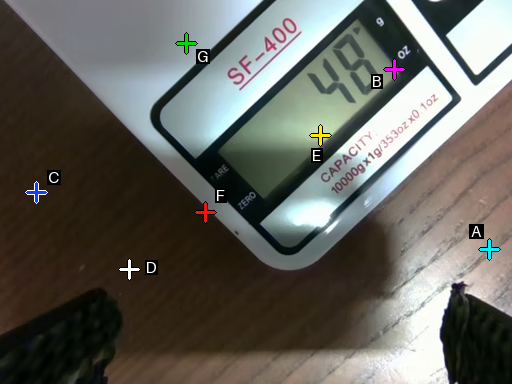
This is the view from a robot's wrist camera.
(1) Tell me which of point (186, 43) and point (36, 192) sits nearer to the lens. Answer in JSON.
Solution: {"estimate": "point (186, 43)"}
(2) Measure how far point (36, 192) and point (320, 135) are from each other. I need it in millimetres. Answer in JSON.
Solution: {"estimate_mm": 94}
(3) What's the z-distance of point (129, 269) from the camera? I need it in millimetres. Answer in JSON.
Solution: {"estimate_mm": 119}
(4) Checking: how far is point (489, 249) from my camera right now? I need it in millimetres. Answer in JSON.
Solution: {"estimate_mm": 113}
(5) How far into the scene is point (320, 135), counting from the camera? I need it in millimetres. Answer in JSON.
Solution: {"estimate_mm": 95}
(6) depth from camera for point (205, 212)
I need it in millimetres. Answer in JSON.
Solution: {"estimate_mm": 117}
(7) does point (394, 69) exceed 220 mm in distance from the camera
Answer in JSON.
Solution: {"estimate": false}
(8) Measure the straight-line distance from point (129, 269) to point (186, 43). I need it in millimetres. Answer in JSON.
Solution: {"estimate_mm": 74}
